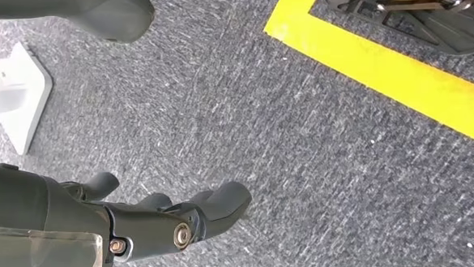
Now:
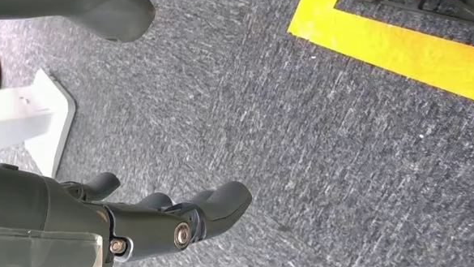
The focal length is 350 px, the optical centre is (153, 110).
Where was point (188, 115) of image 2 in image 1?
[162, 102]
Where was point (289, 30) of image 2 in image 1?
[265, 30]
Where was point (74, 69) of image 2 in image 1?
[53, 46]
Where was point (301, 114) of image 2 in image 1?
[268, 112]
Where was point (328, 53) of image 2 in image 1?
[299, 56]
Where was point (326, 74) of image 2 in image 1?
[295, 75]
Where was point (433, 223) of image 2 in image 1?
[373, 220]
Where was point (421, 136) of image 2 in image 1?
[372, 142]
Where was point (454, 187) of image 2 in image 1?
[395, 189]
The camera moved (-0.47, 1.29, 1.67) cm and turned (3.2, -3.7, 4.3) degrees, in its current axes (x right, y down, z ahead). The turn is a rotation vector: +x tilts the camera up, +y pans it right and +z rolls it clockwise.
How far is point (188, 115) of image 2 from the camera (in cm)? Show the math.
Same point in image 1: (162, 102)
Lens distortion: small
Without the rotation = (162, 102) rotated by (-3.2, 3.7, -4.3) degrees = (185, 120)
Shift in y = 120 - 115 = 5 px, too small to triangulate
Depth by eye ≈ 78.5 cm
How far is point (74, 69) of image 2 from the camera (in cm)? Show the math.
Same point in image 1: (53, 46)
Lens distortion: small
Without the rotation = (53, 46) rotated by (-3.2, 3.7, -4.3) degrees = (74, 74)
Shift in y = 74 - 69 = 5 px, too small to triangulate
Depth by eye ≈ 121.2 cm
